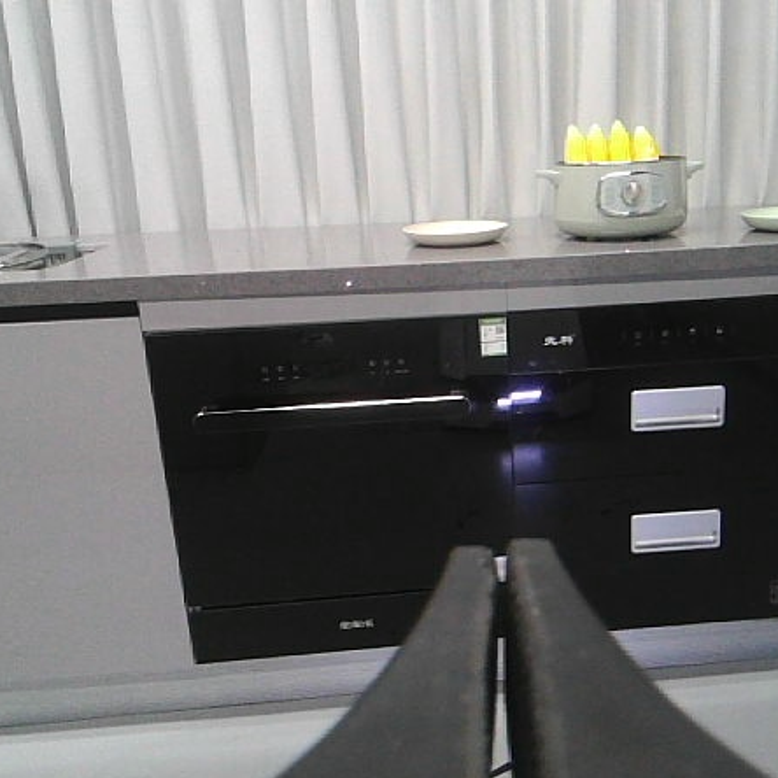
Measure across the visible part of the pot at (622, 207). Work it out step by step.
True size ≈ 12.3 cm
Opposite edges: (619, 163), (624, 236)
Size in the image = √((624 - 619)² + (236 - 163)²) = 73 px
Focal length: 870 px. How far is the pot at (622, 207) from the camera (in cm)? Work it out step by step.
Depth = focal length × true size / size in the image = 870 × 12.3 / 73 = 146.6 cm
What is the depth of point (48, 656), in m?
1.557
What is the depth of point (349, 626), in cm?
159.2
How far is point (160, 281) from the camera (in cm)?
138.1
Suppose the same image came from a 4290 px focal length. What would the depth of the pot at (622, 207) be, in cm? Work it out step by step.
Depth = focal length × true size / size in the image = 4290 × 12.3 / 73 = 722.8 cm
